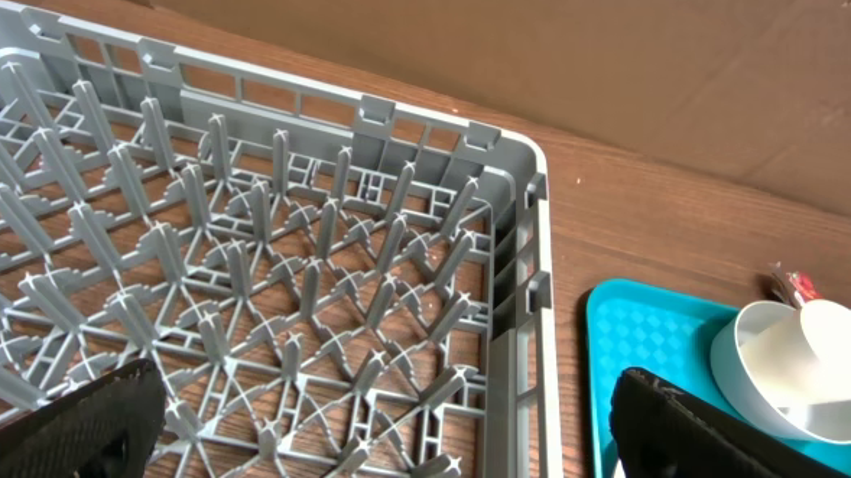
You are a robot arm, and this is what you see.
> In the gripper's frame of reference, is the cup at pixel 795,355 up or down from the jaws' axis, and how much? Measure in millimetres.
Down 189 millimetres
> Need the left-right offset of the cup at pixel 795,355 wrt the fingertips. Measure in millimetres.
Right 323 millimetres
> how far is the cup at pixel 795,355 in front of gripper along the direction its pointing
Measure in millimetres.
215 millimetres
